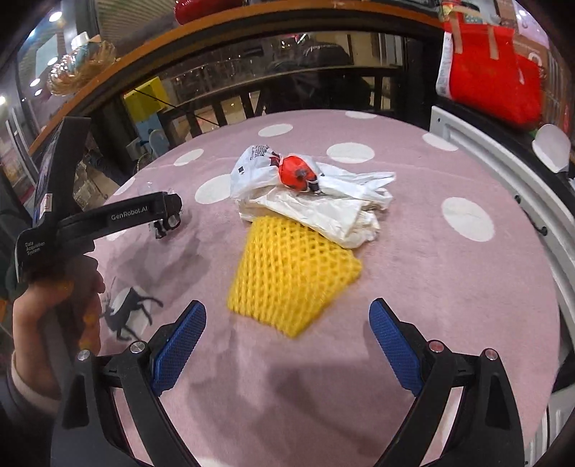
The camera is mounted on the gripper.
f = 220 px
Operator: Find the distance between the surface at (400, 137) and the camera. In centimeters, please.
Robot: about 31.4 cm
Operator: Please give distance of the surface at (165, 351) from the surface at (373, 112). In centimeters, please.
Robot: about 134.3 cm
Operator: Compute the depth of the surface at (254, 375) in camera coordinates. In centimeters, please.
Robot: about 12.7 cm
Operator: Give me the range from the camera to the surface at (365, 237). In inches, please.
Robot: about 6.9 in
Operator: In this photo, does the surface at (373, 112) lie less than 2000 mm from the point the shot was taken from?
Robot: yep
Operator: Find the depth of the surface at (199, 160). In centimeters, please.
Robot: about 37.5 cm
